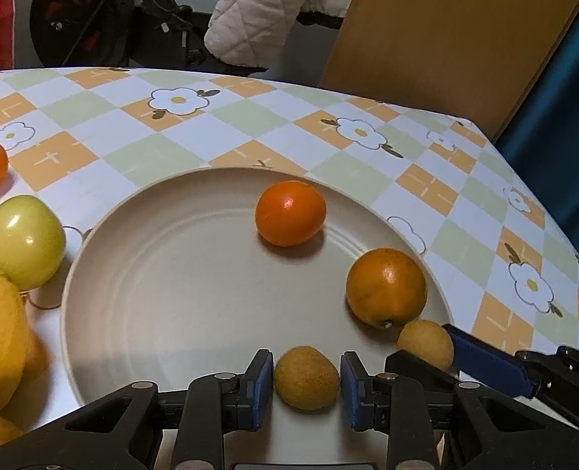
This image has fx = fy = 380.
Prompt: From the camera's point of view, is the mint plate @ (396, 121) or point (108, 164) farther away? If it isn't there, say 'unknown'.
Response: unknown

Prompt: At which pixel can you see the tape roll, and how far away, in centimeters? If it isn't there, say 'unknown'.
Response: unknown

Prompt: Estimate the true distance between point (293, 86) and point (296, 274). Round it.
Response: 27 cm

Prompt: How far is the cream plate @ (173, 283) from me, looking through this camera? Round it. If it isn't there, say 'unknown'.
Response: 18 cm

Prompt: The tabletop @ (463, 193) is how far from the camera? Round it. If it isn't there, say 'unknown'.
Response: 34 cm

